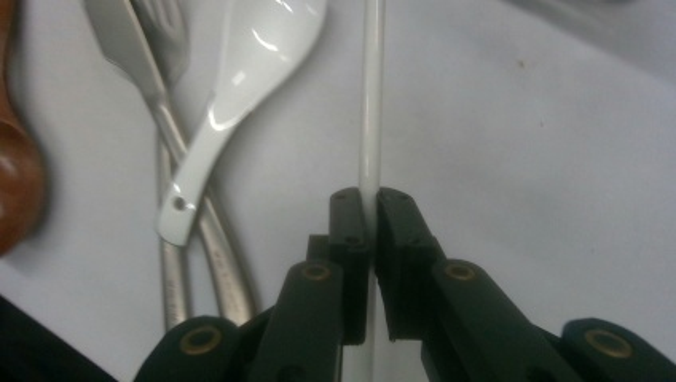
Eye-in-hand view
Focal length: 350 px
How far is the surface at [515, 261] from where the picture was taken? No need to be exact. Reply in plain English. -> Along the camera's viewing axis, the surface at [515, 261] is 0.15 m out.
How far does the surface at [354, 129] lie from the point of view of this shot? No need to be exact. Reply in plain English. -> Seen from the camera, the surface at [354, 129] lies at a depth of 0.16 m.
I'm wondering how far the surface at [354, 129] is from the surface at [265, 62]. No need to be exact. Reply in plain English. -> The surface at [265, 62] and the surface at [354, 129] are 0.05 m apart.
Give me the depth of the surface at [206, 126]. No need to be exact. Reply in plain English. -> From the viewpoint of this photo, the surface at [206, 126] is 0.15 m away.
